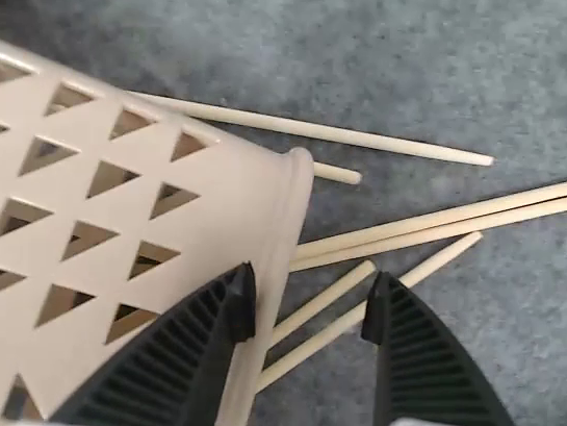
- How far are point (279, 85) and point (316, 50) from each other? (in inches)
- about 0.8 in
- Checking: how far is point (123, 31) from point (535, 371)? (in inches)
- about 8.1 in
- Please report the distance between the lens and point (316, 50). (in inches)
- about 7.1 in
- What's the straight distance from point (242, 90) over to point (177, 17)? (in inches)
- about 1.4 in
